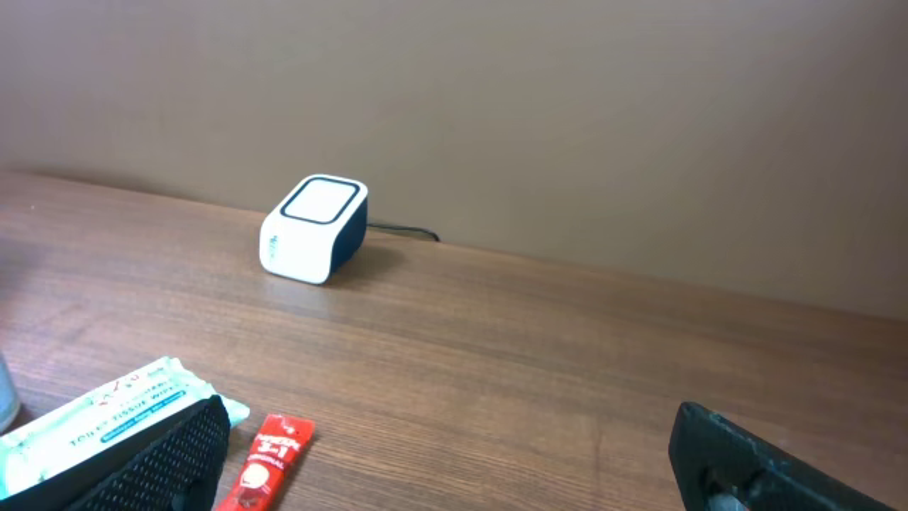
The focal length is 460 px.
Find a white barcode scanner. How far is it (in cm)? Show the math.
Pixel: (314, 227)
Edge pixels: (267, 215), (362, 239)
Size in pixels = sqrt((362 - 267)^2 + (239 - 215)^2) = 98 px
Physical size ≈ 11.0 cm
Distance from the camera = focal length * physical size / size in pixels = 460 * 11.0 / 98 = 51.6 cm
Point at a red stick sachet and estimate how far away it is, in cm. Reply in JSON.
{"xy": [285, 433], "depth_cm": 30.7}
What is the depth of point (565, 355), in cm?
43.7
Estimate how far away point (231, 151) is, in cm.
65.9
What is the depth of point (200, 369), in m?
0.368
